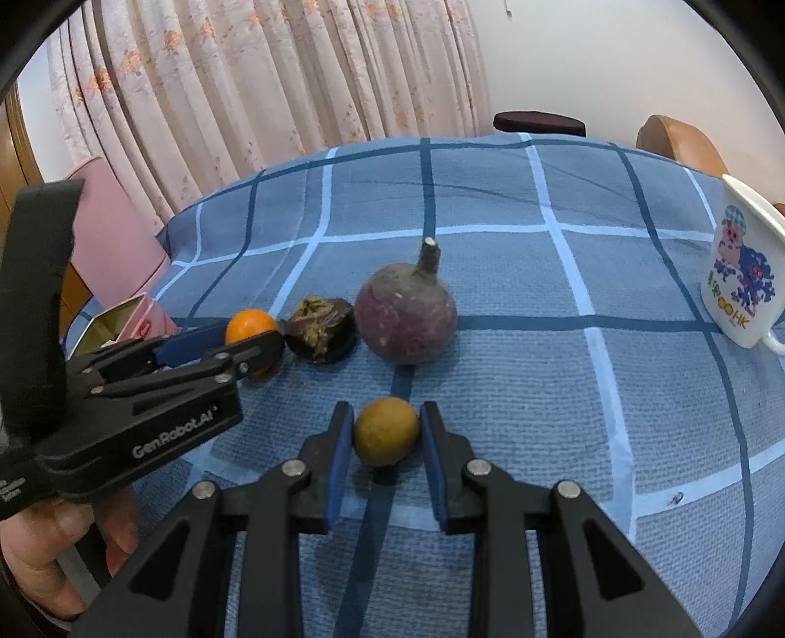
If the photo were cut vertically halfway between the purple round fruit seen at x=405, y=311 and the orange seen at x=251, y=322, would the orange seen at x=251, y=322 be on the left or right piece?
Left
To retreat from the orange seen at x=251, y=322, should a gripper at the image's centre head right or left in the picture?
Right
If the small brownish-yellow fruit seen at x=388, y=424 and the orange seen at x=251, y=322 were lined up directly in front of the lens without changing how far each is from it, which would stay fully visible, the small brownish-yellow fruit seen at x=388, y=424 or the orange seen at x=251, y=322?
The small brownish-yellow fruit
